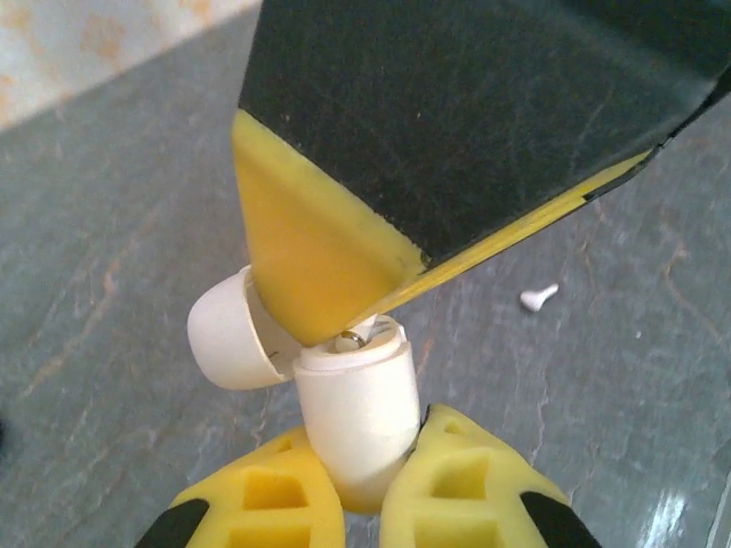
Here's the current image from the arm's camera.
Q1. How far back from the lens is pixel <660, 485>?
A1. 10.5 inches

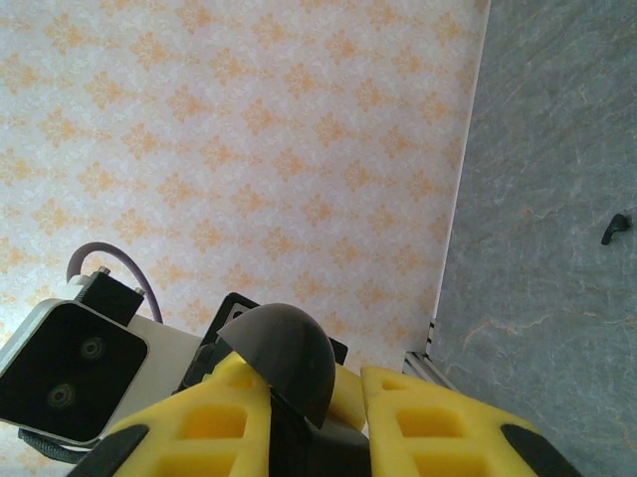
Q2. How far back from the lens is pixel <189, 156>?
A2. 25.6 inches

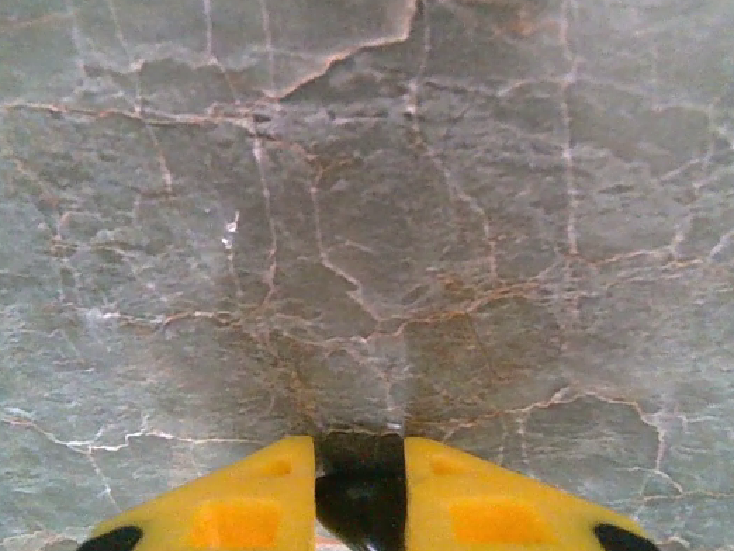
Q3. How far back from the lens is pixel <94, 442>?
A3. 3.8 inches

